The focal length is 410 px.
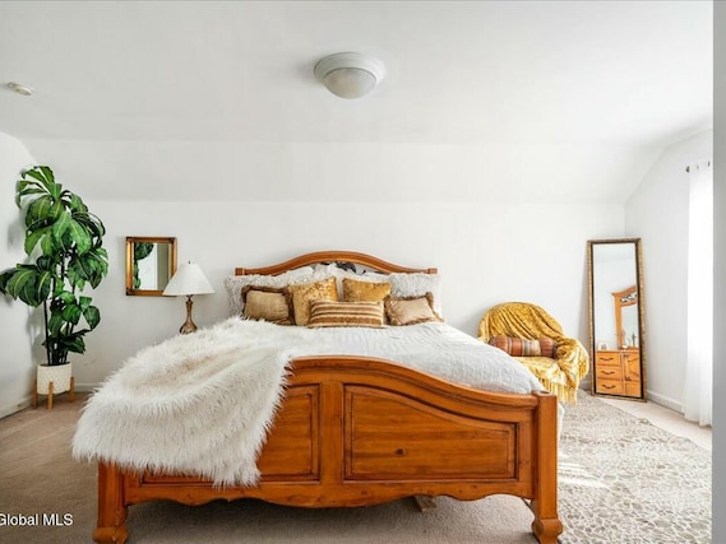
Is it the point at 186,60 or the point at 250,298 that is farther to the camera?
the point at 250,298

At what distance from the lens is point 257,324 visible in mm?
2859

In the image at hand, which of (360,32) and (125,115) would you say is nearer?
(360,32)

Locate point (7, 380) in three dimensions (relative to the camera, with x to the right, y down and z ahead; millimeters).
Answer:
(-2861, 871, 3191)

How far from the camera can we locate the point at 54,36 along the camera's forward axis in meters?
2.03

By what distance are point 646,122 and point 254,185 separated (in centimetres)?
322

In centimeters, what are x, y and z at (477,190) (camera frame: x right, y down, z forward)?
(110, -78, 395)

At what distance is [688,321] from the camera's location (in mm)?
3275

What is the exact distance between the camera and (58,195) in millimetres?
3311

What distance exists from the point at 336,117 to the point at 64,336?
9.61 feet

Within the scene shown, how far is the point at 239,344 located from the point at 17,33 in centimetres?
193

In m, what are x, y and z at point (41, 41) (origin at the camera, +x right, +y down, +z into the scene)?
(-1.67, -1.20, 2.07)

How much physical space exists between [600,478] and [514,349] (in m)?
1.39

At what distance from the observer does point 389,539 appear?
5.82 ft

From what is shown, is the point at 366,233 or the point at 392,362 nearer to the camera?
the point at 392,362

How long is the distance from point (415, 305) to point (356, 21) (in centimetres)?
211

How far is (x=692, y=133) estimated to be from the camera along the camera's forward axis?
131 inches

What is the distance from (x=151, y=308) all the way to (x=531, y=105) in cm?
372

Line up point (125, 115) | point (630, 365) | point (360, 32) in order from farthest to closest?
point (630, 365) → point (125, 115) → point (360, 32)

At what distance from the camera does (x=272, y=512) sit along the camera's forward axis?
76.8 inches

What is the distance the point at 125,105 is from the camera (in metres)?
2.76

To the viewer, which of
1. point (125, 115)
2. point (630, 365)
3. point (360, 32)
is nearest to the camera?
point (360, 32)

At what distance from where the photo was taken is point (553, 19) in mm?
1933
